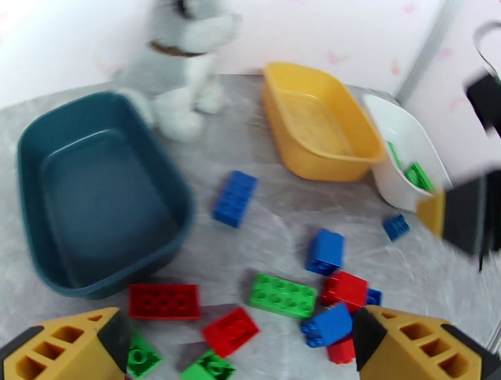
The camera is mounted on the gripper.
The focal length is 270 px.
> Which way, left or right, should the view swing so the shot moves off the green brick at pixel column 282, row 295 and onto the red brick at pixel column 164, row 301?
left
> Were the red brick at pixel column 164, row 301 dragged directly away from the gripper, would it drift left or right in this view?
left
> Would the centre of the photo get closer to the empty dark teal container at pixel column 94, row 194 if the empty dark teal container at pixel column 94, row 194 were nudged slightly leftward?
no
